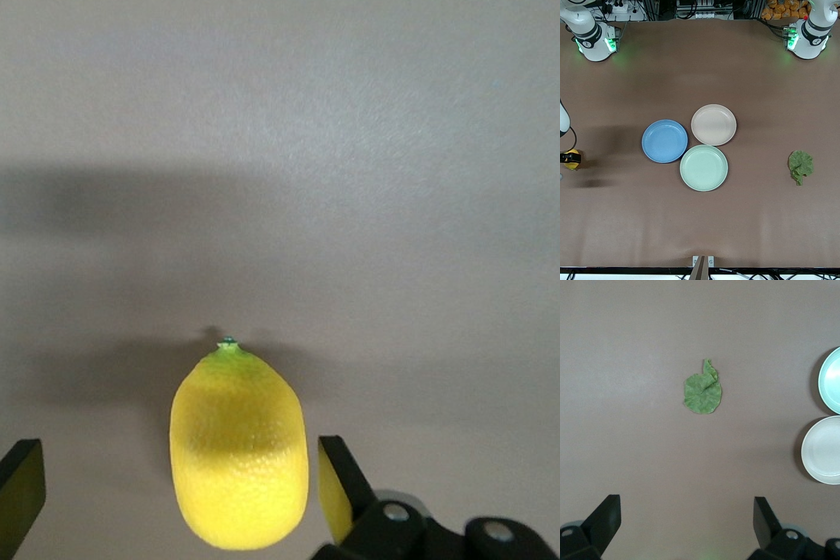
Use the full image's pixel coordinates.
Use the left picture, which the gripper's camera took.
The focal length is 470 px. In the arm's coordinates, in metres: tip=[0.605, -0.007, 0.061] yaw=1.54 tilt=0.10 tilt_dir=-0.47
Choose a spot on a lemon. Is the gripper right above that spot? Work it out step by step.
Lemon: pixel (240, 449)
Going straight down, the gripper lands at: (187, 411)
Gap right in the image ≈ 0.021 m
Gap up in the image ≈ -0.008 m
Image right, in the arm's axes = (cos(yaw), sin(yaw)) = (cos(1.54), sin(1.54)) = (0.031, 1.000)
Image up, in the arm's axes = (-sin(yaw), cos(yaw)) = (-1.000, 0.031)
Move = gap right × image right + gap up × image up = 0.021 × (0.031, 1.000) + (-0.008) × (-1.000, 0.031) = (0.009, 0.021) m
Target = tip + move = (0.605, -0.007) + (0.009, 0.021) = (0.614, 0.014) m
Distance to move = √(0.009² + 0.021²) = 0.023 m
Lined up (within 0.02 m)? 0.023 ≥ 0.02, so no
